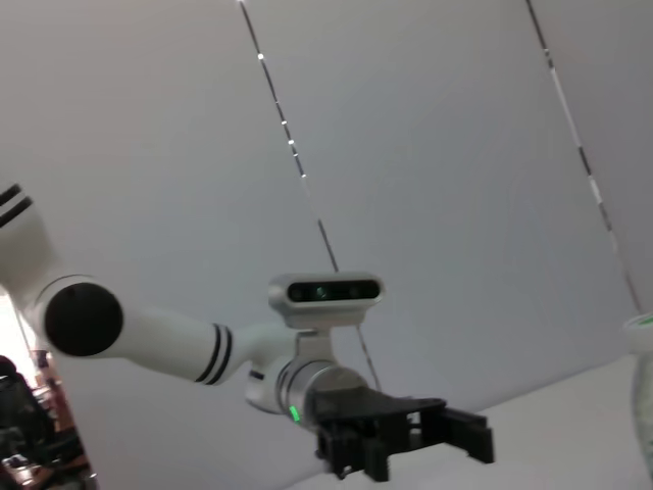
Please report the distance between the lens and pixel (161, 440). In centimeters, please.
86.6cm
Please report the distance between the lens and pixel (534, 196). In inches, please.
35.8in
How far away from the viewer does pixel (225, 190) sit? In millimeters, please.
871mm
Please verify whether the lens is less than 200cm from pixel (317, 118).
Yes
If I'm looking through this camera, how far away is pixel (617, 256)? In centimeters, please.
91.9cm
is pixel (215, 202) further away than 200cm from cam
No
